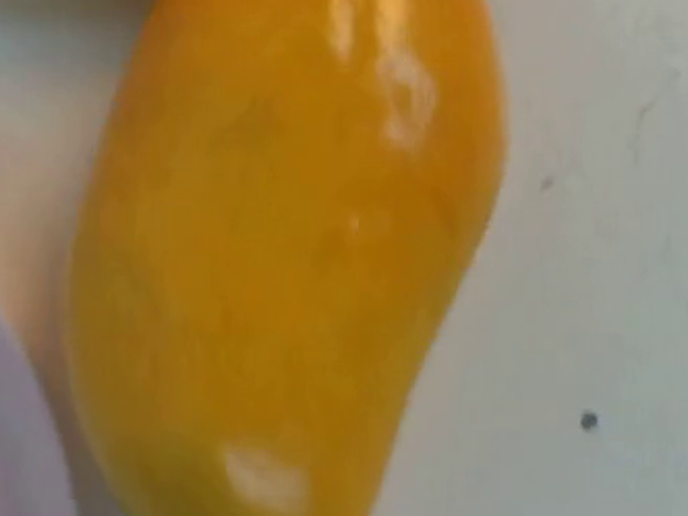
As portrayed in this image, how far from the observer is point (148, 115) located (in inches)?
7.87

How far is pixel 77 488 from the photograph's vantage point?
246 millimetres

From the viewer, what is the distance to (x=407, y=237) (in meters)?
0.195

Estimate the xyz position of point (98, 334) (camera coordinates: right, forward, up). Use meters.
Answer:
(-0.037, 0.195, -0.012)

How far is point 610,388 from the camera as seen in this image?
24.5 cm

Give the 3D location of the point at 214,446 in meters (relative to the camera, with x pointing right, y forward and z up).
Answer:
(-0.019, 0.184, -0.027)

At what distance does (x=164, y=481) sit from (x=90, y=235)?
0.135ft

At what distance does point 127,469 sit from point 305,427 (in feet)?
0.095

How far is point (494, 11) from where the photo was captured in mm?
256

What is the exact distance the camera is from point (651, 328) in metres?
0.246

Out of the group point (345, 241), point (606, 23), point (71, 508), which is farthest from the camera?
point (606, 23)

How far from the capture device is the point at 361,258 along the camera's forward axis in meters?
0.191

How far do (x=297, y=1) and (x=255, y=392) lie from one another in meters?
0.060

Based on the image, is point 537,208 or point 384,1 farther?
point 537,208

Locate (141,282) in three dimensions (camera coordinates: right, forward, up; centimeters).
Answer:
(-3.0, 19.1, -0.4)

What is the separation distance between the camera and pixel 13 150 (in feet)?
0.849

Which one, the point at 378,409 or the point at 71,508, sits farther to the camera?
the point at 71,508

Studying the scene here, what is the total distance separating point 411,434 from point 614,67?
0.085 m

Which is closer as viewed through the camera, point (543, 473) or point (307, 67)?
point (307, 67)

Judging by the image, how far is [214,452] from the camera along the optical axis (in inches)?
7.23

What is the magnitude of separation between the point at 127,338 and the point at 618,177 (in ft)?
0.360

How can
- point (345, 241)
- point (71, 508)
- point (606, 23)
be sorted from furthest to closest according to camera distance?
point (606, 23) > point (71, 508) > point (345, 241)

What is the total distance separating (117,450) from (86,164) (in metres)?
0.082
